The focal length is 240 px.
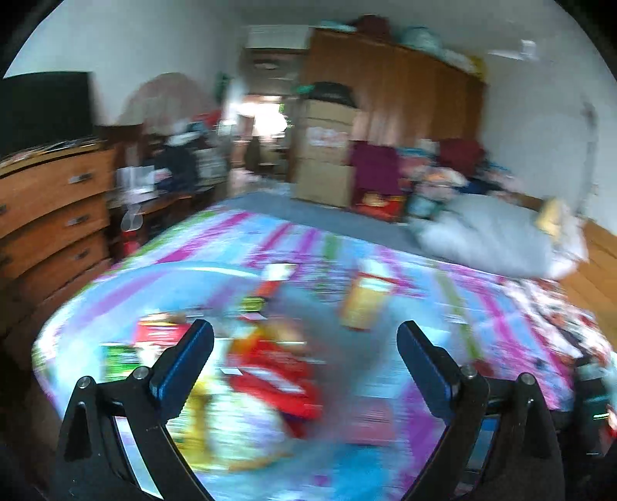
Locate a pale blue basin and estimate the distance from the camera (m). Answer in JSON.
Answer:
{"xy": [173, 270], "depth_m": 0.350}

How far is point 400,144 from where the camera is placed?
200.3cm

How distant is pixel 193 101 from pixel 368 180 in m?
1.896

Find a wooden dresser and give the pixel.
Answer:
[50, 216]

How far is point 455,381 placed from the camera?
0.199 feet

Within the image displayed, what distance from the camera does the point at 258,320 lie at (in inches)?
11.69

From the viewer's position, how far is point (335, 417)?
266mm

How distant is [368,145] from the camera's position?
1.876 metres

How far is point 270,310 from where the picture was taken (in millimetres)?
320

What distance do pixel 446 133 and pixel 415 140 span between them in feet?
1.229

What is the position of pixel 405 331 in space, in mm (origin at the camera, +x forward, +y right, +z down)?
(98, 45, 34)

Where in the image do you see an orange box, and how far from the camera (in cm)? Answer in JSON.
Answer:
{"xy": [364, 304], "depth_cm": 47.6}

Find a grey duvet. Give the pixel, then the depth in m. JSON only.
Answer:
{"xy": [490, 235], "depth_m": 0.964}

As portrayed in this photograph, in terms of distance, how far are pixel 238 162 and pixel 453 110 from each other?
12.493 ft

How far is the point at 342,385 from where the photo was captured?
0.890ft

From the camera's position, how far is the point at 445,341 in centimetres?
50.1

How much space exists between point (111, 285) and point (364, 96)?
240.6 cm

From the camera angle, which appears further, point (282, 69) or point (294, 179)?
point (282, 69)

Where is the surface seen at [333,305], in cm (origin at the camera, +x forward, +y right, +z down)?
(56.7, 6.3, 11.8)

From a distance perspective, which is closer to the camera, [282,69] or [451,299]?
[451,299]

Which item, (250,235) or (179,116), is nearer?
(250,235)
